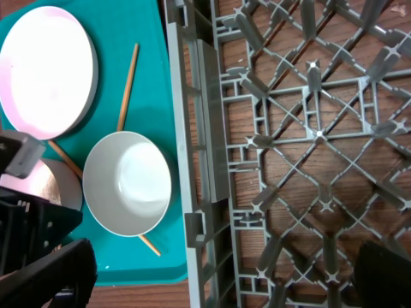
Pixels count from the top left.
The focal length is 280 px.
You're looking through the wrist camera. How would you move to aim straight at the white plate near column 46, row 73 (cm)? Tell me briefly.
The offset is 26.4 centimetres left and 0.9 centimetres up.
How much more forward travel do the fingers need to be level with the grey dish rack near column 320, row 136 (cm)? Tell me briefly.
Approx. 18.8 centimetres.
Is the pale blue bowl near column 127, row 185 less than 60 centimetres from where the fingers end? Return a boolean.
true
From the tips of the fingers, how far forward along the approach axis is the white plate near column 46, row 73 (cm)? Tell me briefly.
34.6 centimetres along the approach axis.
